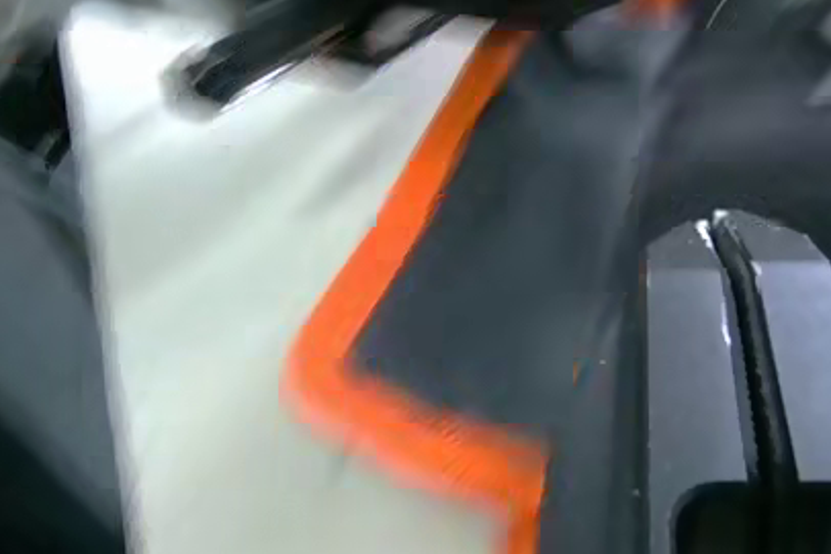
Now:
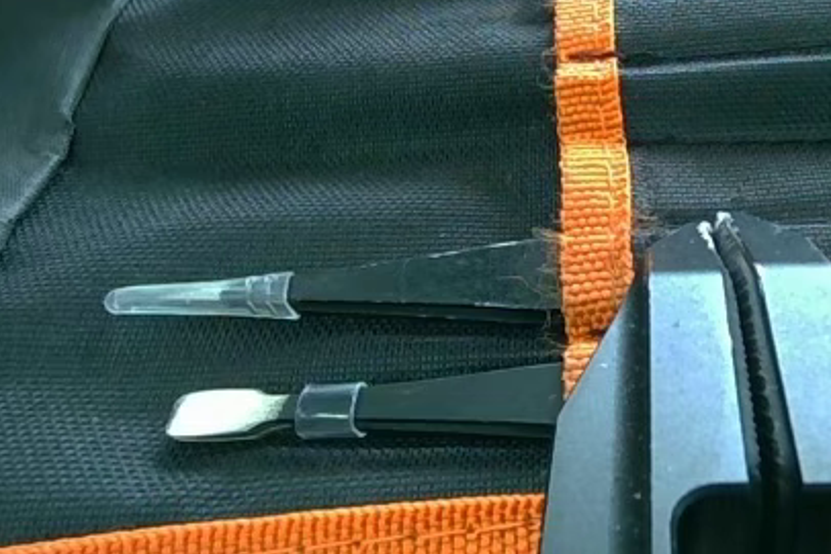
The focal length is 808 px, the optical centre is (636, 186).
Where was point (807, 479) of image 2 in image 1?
on the gripper
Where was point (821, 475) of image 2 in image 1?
on the gripper
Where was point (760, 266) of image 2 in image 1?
on the gripper
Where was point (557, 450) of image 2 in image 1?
on the gripper
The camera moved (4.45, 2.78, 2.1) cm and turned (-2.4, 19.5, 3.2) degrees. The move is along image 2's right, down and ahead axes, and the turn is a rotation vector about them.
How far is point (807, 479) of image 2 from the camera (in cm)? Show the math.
In image 1: it moves with the camera, so can't triangulate
Depth by eye ≈ 5.9 cm
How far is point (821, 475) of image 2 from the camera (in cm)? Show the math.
In image 1: it moves with the camera, so can't triangulate
Depth by eye ≈ 5.9 cm
